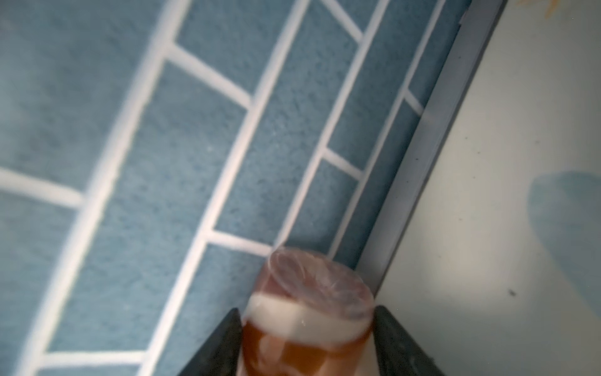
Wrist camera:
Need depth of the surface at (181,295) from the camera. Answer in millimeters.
104
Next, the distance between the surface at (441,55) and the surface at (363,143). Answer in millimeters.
85
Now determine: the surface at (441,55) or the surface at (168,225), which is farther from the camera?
surface at (441,55)
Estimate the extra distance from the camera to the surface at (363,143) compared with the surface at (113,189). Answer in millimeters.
51
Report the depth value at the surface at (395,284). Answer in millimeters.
112
